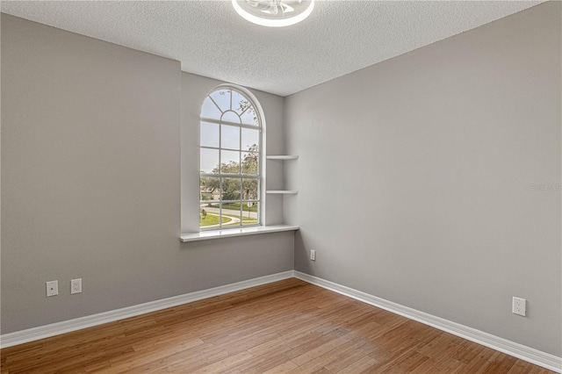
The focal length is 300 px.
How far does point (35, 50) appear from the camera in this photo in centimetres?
240

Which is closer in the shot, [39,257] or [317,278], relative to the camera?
[39,257]

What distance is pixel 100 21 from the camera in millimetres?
2375

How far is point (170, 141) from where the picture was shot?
10.2 ft

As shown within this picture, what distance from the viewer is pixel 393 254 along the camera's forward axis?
2975 mm

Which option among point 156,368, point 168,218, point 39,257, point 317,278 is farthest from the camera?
point 317,278

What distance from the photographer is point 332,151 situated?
3.61m

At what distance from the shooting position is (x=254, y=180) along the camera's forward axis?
4.18 metres

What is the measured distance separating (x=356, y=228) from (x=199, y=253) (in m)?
1.74

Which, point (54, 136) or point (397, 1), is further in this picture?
point (54, 136)

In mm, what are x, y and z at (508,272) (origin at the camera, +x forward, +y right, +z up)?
(2242, 1696, -637)

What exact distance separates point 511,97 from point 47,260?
12.5ft

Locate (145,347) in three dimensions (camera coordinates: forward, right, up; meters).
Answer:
(2.29, -1.03, -1.22)

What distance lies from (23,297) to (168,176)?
4.87 ft

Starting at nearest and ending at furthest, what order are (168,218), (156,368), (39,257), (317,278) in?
(156,368) → (39,257) → (168,218) → (317,278)

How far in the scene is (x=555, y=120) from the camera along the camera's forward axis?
2.03m

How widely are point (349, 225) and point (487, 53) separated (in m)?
1.99

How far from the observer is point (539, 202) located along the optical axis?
2.11m

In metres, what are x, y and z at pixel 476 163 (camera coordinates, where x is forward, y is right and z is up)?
(2.41, 1.57, 0.19)

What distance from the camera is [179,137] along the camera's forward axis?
317 centimetres

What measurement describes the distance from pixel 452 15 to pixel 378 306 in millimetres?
2644

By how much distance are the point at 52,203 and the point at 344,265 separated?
9.49ft
